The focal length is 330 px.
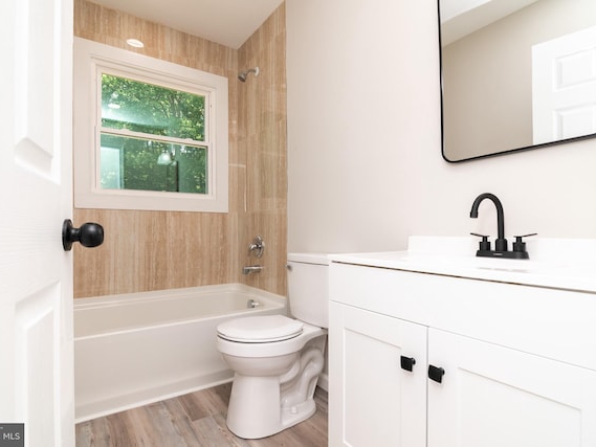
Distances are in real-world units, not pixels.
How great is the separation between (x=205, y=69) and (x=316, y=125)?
1410 mm

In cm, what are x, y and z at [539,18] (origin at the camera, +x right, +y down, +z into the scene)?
(78, -66, 108)

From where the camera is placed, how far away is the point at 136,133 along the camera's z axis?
2.54m

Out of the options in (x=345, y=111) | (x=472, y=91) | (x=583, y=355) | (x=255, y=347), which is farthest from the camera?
(x=345, y=111)

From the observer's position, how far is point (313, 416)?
1.70m

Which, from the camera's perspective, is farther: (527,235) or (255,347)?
(255,347)

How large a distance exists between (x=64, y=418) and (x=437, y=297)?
2.78 feet

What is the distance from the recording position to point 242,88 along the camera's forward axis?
9.61ft

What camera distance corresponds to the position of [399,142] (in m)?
1.51

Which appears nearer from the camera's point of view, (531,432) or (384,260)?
(531,432)

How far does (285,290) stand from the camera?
2.29 m

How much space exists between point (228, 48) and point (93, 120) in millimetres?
1343

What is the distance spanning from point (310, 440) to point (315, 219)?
3.79ft

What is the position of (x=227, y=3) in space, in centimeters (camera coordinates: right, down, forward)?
(-51, -159, 236)

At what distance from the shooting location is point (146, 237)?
8.27 ft

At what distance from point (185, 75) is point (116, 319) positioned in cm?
201

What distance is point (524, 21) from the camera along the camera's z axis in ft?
3.67

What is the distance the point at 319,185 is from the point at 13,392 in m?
1.77

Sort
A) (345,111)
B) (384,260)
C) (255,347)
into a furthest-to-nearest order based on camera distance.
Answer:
(345,111)
(255,347)
(384,260)

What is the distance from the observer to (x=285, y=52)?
2364mm

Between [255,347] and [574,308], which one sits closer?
[574,308]

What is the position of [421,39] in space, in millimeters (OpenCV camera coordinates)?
(524, -783, 1415)

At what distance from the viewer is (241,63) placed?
2.93 meters
